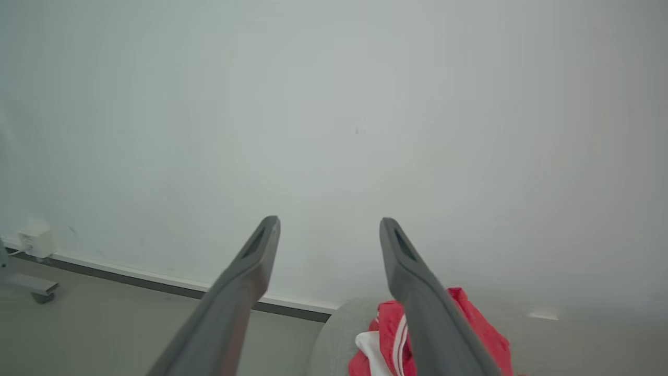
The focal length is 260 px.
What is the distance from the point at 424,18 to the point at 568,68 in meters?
0.288

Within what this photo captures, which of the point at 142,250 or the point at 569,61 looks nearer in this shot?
the point at 569,61

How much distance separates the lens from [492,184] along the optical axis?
566 millimetres

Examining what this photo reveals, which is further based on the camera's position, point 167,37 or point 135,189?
point 135,189

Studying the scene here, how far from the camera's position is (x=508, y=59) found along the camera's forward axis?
466mm

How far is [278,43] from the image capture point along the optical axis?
0.512 metres

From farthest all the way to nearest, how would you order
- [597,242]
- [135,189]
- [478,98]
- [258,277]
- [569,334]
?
[135,189], [597,242], [478,98], [569,334], [258,277]

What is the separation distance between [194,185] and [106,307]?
0.507m

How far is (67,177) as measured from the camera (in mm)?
716

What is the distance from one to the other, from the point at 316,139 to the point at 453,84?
30.1cm

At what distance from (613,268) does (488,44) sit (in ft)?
2.054

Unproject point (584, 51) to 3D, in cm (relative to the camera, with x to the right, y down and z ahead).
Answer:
(46.4, -28.9, 44.0)

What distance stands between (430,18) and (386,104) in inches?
6.53

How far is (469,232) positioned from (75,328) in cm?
110.2

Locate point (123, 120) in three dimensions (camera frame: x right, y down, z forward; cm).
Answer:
(-52.3, -22.0, 62.3)

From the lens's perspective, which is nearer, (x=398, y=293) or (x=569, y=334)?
(x=398, y=293)

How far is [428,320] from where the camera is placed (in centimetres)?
6.7

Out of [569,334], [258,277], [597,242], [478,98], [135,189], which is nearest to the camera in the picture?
[258,277]

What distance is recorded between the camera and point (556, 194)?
55.2 centimetres

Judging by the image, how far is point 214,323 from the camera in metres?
0.064

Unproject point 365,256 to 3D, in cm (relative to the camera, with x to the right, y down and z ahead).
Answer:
(8.7, 13.1, 69.0)

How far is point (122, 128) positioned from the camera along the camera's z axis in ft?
2.072

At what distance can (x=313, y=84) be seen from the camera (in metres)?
0.535
